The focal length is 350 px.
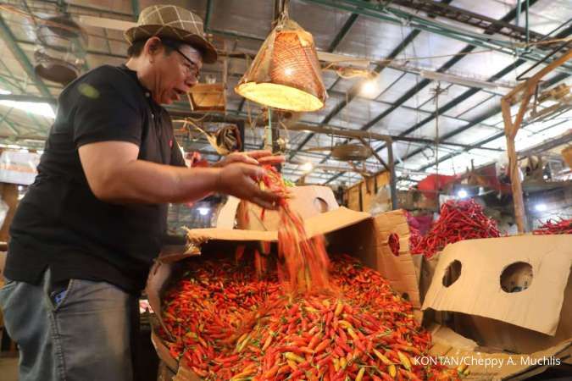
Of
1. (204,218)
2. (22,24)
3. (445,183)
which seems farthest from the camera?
(204,218)

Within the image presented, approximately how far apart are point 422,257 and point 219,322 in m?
1.36

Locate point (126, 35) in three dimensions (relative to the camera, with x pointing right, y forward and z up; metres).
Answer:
(-0.81, 1.77, 0.79)

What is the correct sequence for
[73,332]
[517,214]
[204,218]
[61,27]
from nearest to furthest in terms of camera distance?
[73,332] → [61,27] → [517,214] → [204,218]

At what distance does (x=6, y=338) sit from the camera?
4.57 metres

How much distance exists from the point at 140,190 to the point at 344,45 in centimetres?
780

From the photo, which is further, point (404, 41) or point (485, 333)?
point (404, 41)

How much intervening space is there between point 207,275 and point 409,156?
1536 cm

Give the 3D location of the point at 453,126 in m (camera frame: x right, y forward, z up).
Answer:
(6.16, 12.81, 2.35)

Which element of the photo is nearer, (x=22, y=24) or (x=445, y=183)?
(x=22, y=24)

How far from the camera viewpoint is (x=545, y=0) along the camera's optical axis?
21.6 ft

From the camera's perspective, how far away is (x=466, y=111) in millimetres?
11562

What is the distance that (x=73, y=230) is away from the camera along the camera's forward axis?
4.52ft

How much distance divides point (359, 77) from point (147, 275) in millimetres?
8686

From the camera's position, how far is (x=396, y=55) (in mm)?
8414

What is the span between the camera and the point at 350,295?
2135 millimetres

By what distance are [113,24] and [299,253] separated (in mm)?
4390

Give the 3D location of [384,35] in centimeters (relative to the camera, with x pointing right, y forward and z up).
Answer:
(216, 765, 339)

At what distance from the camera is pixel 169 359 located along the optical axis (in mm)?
1443

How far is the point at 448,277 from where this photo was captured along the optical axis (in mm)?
2207

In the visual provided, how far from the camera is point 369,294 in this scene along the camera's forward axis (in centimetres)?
212

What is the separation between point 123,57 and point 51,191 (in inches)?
341

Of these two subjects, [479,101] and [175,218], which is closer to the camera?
[479,101]
